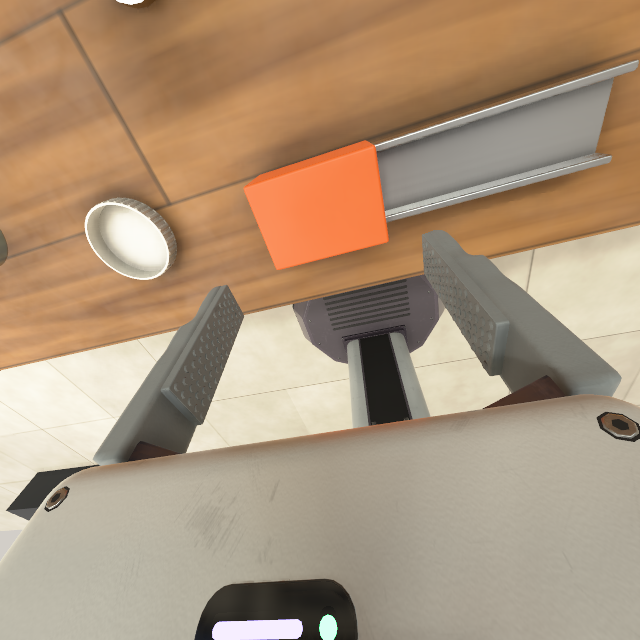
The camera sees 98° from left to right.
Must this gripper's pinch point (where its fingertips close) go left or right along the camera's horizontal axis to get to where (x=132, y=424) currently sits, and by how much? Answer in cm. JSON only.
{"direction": "left", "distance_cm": 5.7}

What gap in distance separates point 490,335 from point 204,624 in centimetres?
8.4

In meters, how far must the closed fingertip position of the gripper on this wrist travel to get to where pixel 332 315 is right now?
0.80

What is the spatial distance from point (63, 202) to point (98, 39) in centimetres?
14.0

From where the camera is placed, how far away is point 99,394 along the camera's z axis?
1.66 m

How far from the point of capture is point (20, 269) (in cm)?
30.5

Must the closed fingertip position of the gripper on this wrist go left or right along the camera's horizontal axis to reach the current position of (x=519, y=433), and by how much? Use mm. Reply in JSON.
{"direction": "right", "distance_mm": 27}

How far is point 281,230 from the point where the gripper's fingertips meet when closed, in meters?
0.08

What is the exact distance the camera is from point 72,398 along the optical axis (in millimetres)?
1687

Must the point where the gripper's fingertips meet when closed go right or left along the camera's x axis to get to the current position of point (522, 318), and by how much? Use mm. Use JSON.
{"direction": "right", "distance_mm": 51}

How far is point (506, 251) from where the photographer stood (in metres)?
0.27

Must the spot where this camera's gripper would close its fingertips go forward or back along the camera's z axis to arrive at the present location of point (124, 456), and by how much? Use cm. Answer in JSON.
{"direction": "back", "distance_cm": 7.0}

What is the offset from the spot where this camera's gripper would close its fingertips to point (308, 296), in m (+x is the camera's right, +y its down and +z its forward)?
(-0.015, -0.005, 0.168)

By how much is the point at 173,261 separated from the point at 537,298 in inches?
54.72

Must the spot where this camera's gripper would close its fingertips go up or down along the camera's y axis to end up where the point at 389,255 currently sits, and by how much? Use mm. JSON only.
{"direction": "up", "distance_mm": 44}

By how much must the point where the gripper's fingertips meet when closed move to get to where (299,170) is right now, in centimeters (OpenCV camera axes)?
(-1.5, -7.5, 3.3)

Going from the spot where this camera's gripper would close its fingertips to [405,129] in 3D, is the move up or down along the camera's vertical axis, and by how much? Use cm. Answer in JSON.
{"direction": "up", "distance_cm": 13.0}

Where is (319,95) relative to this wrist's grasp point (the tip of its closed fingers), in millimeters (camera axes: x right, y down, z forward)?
(-3, -148, 63)

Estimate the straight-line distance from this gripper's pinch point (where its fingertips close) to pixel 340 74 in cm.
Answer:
16.7

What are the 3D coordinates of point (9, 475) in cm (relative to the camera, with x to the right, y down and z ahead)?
(-266.0, 133.2, 235.4)
